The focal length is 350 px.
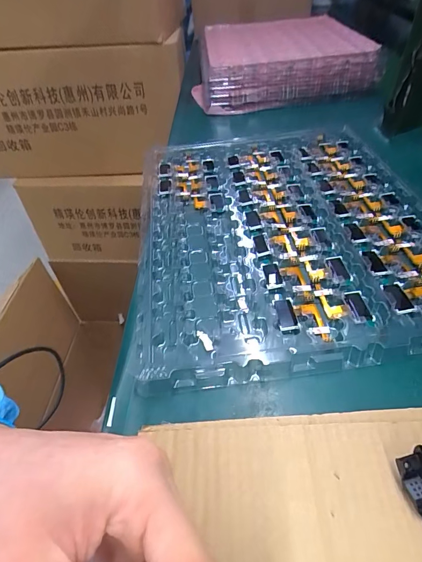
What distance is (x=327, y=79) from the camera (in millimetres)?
610

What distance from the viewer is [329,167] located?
45.1 cm

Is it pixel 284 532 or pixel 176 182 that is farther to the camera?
pixel 176 182

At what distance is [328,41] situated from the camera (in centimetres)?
79.0

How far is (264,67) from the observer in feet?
1.914

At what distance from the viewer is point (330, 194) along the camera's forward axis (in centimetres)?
40.7

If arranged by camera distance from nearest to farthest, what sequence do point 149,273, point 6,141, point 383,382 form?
point 383,382 → point 149,273 → point 6,141

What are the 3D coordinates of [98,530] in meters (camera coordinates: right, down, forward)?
(-0.040, 0.088, 0.124)

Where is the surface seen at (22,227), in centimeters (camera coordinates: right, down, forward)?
(-73.6, -21.1, 137.6)

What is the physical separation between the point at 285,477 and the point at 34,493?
136 millimetres

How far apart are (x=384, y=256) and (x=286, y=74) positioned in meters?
0.420

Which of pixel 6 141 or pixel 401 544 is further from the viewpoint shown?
pixel 6 141

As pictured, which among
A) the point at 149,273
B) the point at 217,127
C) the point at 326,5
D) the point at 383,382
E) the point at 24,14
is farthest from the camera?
the point at 326,5

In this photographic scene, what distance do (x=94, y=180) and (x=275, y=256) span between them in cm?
64.7

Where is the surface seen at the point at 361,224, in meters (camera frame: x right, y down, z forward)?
(0.156, -0.058, 0.367)

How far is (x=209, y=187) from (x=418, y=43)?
0.296m

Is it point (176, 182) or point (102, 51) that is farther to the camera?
point (102, 51)

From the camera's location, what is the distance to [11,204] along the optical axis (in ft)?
4.467

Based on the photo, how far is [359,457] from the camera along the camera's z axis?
0.205 meters

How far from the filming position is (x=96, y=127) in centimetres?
77.5

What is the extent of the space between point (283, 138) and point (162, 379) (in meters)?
0.394

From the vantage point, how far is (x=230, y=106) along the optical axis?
2.005 feet

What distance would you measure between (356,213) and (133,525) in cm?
35.4
